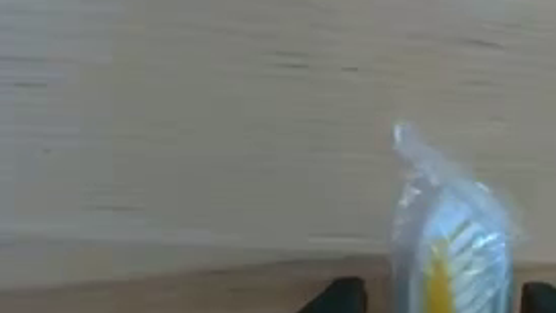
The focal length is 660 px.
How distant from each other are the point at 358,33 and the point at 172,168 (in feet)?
0.103

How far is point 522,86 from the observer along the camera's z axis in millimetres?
93

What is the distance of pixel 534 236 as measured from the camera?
0.324 ft

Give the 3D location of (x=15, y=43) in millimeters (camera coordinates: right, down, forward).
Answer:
(-32, -14, 89)

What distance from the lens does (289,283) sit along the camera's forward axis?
3.89 inches

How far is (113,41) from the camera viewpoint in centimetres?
8.9

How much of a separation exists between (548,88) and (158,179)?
5.7cm

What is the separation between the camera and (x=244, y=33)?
0.090 m

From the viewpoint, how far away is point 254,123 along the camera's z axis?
0.304 ft

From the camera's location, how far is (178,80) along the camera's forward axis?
0.298 ft

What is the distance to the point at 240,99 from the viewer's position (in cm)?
9.2

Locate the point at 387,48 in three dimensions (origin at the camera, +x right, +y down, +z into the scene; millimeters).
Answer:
(15, -15, 91)

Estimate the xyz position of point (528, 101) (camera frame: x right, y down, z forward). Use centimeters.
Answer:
(3.7, -0.8, 9.3)

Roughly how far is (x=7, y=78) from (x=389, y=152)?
0.166 ft

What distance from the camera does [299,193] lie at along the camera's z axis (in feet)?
0.313

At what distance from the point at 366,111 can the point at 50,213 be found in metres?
0.045

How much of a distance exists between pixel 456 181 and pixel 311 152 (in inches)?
0.87
